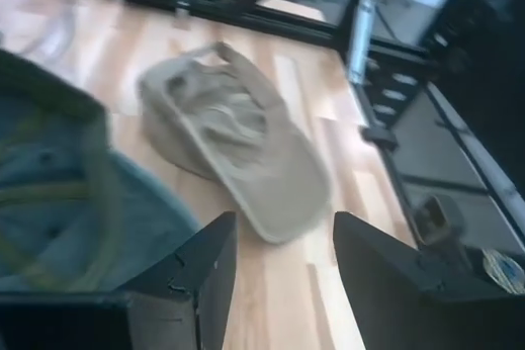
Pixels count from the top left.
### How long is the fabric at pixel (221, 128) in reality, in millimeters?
244

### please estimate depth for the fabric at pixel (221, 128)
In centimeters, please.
37.8

